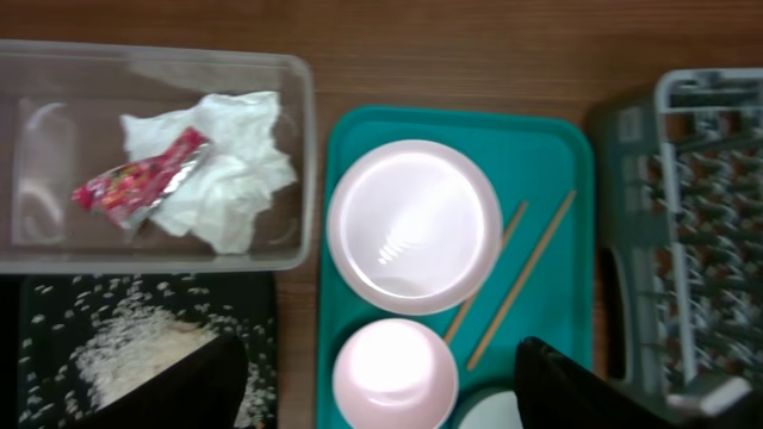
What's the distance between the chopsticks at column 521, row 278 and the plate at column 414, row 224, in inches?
Just about 5.4 inches.
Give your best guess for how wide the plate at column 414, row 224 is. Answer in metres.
0.192 metres or so.
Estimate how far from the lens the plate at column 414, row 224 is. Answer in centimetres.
It's 43.1 centimetres away.
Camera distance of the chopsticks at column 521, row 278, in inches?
Estimated at 17.4 inches.
